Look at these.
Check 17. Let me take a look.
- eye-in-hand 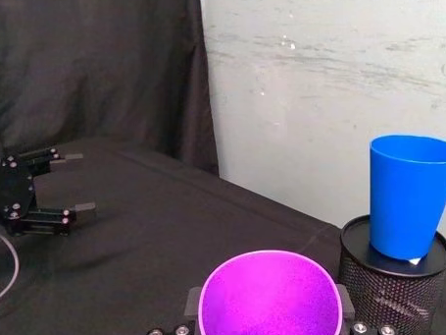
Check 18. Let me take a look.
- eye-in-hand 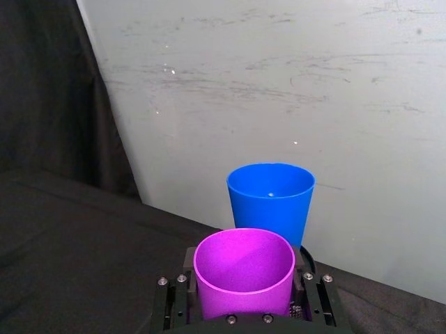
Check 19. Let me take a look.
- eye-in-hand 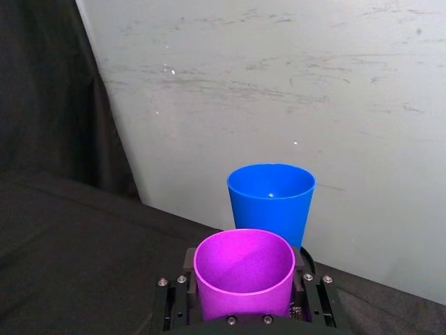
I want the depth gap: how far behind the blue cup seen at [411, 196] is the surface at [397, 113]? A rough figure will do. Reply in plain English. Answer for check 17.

Just about 41 cm.

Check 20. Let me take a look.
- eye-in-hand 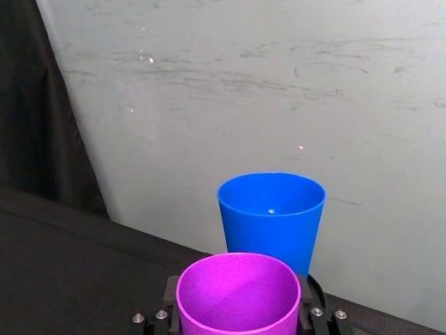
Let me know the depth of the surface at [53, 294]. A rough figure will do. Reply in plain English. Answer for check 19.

It's 34 cm away.

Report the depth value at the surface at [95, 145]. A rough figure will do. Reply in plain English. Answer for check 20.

Around 90 cm.

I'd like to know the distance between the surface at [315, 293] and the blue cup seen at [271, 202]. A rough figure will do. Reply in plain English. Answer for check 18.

Looks like 7 cm.

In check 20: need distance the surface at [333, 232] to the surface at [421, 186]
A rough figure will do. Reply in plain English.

I get 18 cm.

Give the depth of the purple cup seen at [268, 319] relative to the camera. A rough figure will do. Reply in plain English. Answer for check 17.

About 17 cm from the camera.

